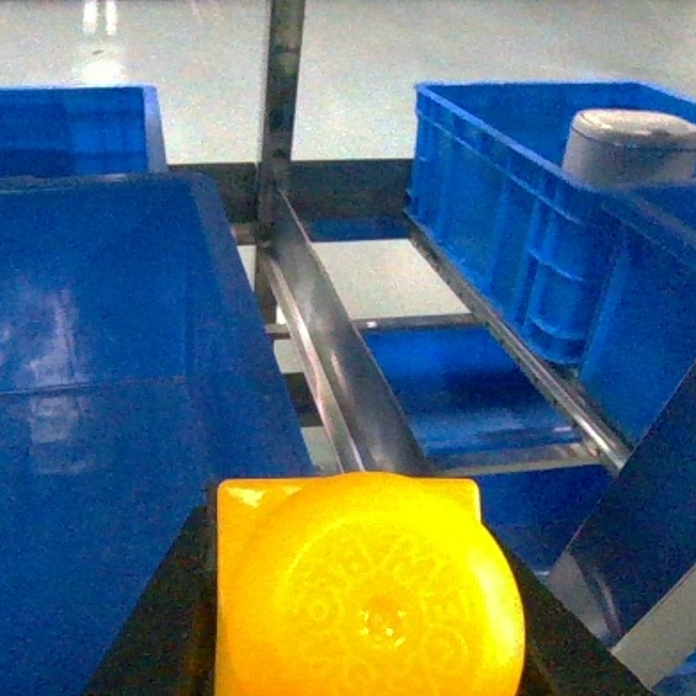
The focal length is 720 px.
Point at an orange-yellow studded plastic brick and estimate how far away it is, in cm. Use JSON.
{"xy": [372, 632], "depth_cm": 6.3}
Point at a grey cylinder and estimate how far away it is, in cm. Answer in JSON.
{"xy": [616, 145], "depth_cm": 79.1}
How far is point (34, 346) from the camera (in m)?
0.545
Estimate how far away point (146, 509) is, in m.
0.474
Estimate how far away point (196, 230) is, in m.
0.470
